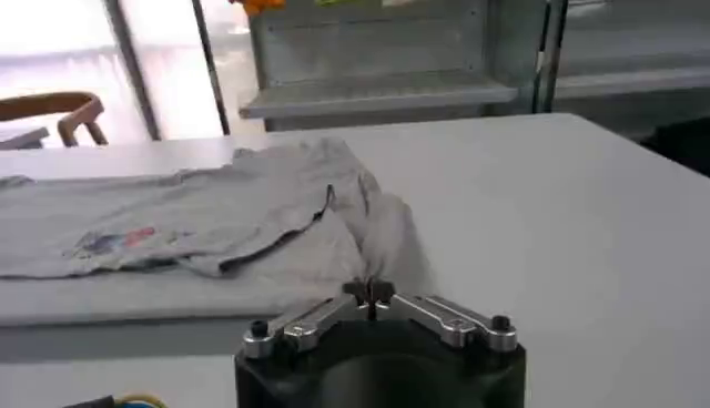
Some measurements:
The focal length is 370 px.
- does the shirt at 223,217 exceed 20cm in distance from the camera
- yes
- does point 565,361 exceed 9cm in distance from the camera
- yes
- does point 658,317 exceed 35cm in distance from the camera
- no
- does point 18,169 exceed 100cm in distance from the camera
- no
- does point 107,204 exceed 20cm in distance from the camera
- yes
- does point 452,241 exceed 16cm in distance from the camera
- yes
